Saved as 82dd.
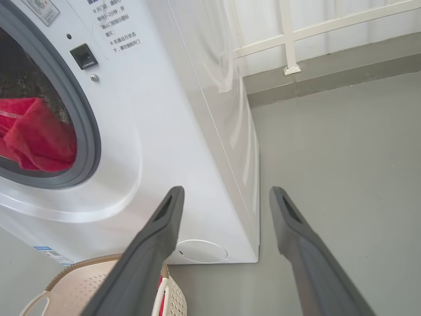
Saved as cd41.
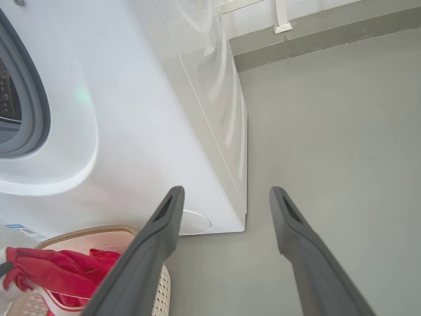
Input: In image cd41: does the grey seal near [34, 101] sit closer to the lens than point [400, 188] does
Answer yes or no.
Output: yes
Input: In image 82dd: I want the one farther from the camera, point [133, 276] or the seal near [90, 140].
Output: the seal near [90, 140]
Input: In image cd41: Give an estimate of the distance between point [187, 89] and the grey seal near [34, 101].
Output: around 7.5 inches
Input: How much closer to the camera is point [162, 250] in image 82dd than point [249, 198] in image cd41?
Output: 17.4 inches
